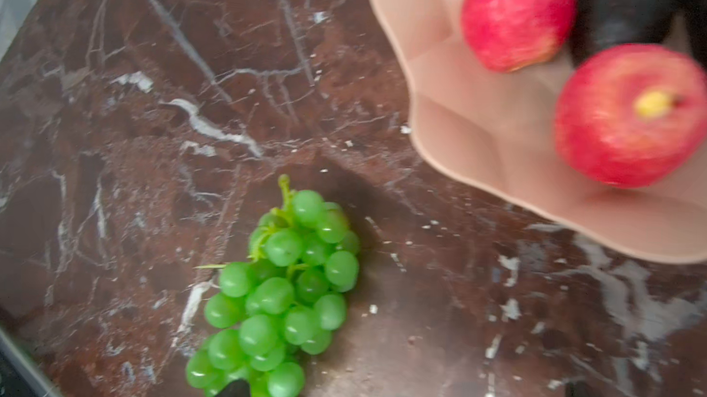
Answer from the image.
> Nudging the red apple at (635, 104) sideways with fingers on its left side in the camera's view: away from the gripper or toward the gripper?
Away from the gripper.
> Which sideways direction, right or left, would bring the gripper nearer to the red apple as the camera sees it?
Right.
